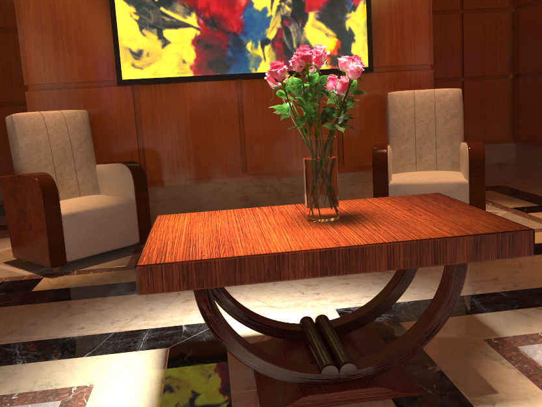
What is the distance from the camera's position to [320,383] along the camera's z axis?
187cm

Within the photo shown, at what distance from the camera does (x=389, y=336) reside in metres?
2.32

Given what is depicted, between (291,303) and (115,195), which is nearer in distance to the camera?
(291,303)

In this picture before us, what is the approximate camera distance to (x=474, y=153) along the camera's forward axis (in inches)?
149

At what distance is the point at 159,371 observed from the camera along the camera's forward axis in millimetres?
2154

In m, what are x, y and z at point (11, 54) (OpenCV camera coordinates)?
(-2.84, -1.63, 6.37)

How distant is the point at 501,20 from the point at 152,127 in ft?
15.4

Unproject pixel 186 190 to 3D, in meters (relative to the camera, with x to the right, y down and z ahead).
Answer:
(-0.68, -0.10, 4.68)

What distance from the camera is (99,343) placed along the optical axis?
8.03 ft

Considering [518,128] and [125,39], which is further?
[518,128]

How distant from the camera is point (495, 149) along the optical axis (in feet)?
23.7

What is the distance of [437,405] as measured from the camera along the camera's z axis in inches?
70.6

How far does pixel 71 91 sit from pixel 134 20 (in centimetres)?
72

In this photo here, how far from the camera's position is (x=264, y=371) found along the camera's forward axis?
1.84 m

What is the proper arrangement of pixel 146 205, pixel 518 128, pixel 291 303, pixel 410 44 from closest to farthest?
pixel 291 303
pixel 146 205
pixel 410 44
pixel 518 128

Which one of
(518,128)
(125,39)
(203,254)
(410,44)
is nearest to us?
(203,254)

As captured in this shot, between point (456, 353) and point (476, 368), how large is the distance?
0.13 metres

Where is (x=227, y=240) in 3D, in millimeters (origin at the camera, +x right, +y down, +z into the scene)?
(-134, 114, 1809)

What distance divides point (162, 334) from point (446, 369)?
1.18m

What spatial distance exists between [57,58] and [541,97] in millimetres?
5161

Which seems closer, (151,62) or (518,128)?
(151,62)

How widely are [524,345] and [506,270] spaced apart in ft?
3.07

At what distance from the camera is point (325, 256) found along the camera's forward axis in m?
1.64
